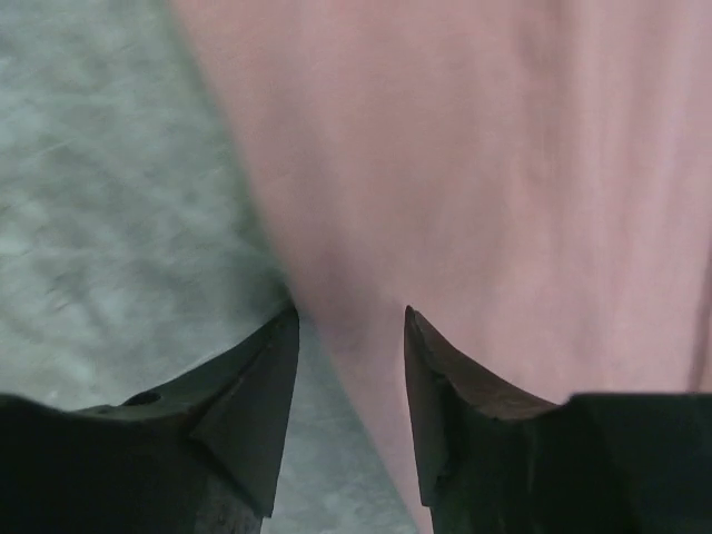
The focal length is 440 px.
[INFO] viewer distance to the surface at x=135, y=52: 10.2 cm
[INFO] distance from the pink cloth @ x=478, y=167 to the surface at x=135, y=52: 10.2 cm
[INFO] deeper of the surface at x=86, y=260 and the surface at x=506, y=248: the surface at x=506, y=248
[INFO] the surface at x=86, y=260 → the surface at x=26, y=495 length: 10.0 cm
